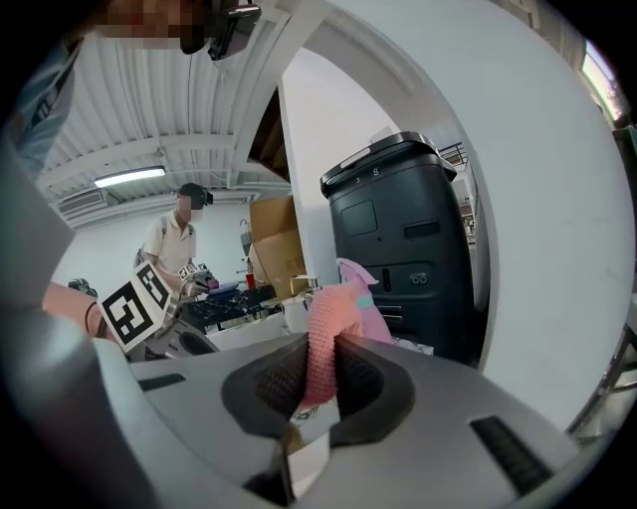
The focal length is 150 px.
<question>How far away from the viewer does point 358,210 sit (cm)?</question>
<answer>56.9 centimetres.</answer>
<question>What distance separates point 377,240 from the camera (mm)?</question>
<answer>528 millimetres.</answer>
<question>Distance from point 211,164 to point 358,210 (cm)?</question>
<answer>305.0 centimetres.</answer>
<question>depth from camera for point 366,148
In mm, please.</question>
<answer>432 millimetres.</answer>
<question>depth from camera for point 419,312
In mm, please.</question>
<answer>445 millimetres.</answer>
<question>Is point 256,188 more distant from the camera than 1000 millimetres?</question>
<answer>Yes.</answer>
